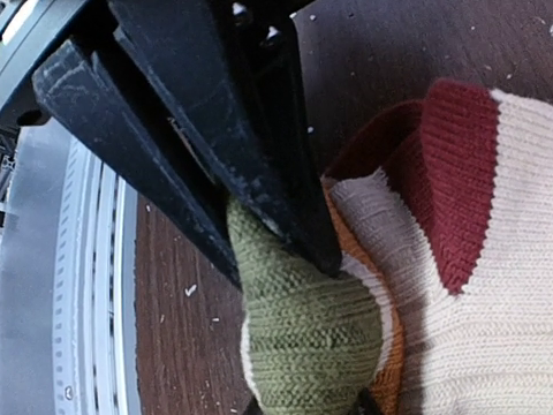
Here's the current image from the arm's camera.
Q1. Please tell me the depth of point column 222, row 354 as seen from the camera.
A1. 5.6 in

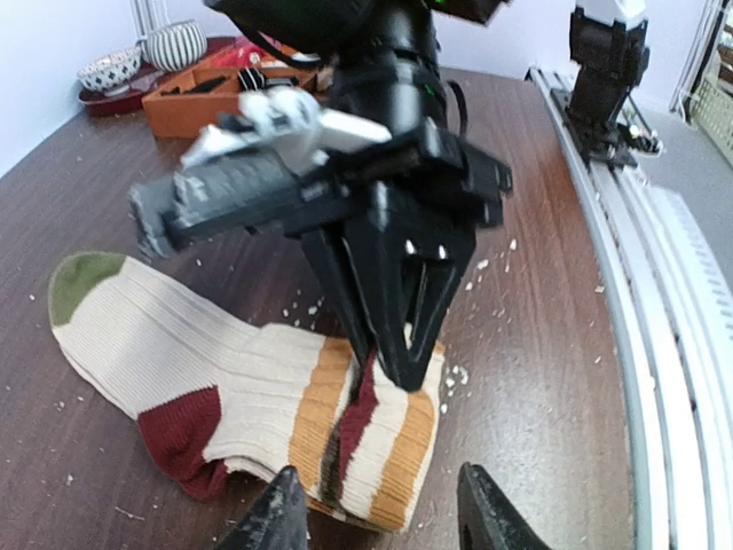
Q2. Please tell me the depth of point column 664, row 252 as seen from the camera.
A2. 10.2 in

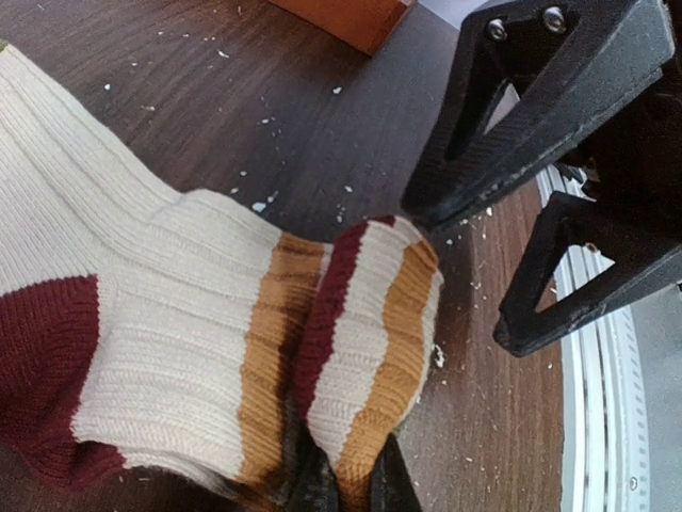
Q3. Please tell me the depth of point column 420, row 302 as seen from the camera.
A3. 4.0 in

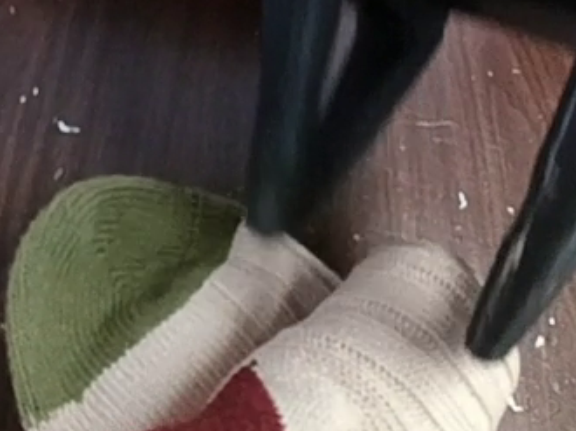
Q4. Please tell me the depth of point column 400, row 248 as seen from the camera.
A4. 4.5 in

